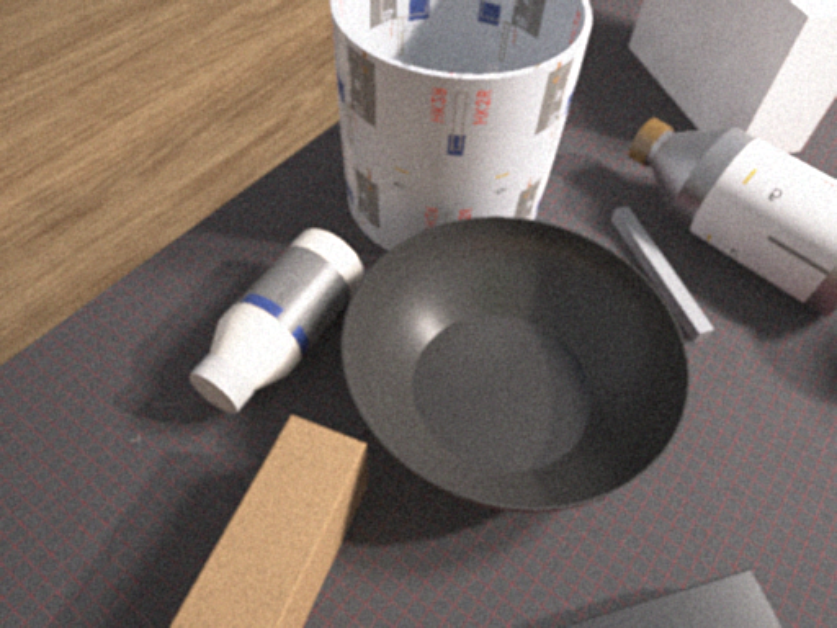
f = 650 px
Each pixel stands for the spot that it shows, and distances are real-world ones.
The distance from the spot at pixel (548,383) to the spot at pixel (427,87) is 17 centimeters.
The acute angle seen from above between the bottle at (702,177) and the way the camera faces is 47 deg.
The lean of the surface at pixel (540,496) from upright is 42 deg.
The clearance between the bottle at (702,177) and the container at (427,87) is 6 centimeters.
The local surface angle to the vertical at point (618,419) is 47 deg.
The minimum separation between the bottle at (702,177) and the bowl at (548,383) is 8 centimeters.
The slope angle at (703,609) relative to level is 0 deg.
